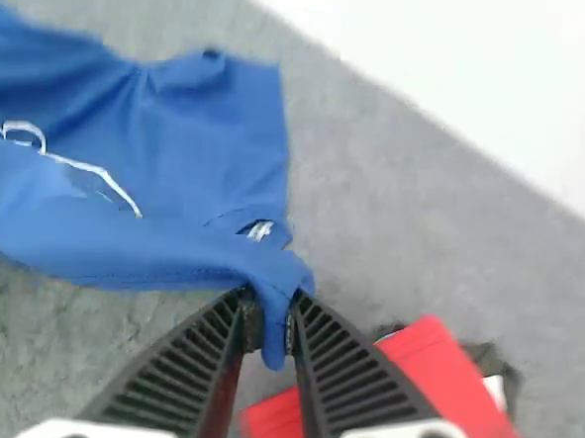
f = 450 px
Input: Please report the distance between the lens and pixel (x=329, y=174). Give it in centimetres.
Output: Pixel (x=329, y=174) sits about 41 centimetres away.
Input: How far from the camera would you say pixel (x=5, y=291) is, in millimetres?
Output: I'd say 272 millimetres.
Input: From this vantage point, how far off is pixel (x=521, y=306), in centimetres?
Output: Around 43 centimetres.
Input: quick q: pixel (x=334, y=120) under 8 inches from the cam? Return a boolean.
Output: false
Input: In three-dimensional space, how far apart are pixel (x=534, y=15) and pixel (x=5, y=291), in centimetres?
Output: 45 centimetres
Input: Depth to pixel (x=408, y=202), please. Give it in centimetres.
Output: It's 43 centimetres away.
